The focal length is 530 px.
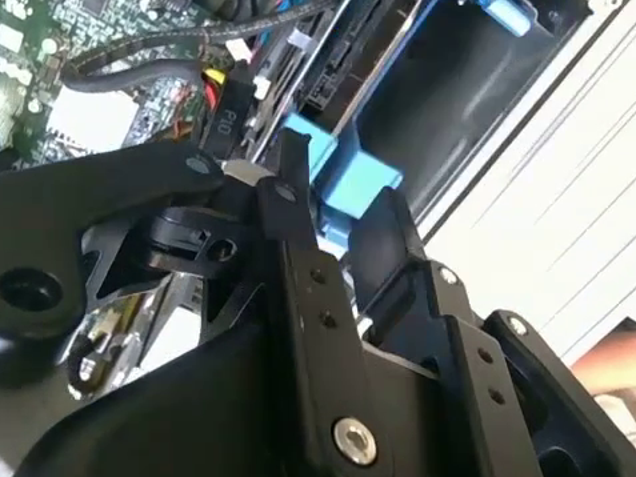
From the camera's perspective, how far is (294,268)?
91mm

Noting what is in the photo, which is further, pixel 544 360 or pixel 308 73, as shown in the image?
pixel 308 73

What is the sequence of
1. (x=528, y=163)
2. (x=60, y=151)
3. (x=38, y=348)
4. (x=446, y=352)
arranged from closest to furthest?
(x=38, y=348), (x=446, y=352), (x=60, y=151), (x=528, y=163)

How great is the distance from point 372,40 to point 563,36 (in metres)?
0.065

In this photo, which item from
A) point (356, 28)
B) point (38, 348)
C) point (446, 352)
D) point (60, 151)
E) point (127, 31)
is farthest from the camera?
point (60, 151)

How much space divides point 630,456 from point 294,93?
0.499 feet

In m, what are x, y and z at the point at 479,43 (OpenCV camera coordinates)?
(0.074, -0.089, 0.236)

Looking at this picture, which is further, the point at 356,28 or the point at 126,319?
the point at 126,319

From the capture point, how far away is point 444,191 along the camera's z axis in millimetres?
203

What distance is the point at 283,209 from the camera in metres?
0.111

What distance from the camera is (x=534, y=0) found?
0.174 m

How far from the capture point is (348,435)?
68 mm

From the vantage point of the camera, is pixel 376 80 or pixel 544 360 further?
pixel 376 80

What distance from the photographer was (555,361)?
111 mm

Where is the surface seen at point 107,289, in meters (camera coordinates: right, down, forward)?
(-0.039, 0.009, 0.098)

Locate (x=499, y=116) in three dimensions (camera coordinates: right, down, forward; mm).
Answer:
(67, -45, 191)

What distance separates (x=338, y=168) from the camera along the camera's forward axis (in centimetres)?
21.3

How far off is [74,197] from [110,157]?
0.015 metres

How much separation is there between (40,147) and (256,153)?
7.95 inches

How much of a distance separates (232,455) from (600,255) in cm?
42.4

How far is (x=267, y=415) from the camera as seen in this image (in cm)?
7.4

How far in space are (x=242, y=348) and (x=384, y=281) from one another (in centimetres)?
6.0

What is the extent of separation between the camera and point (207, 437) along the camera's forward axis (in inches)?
2.63
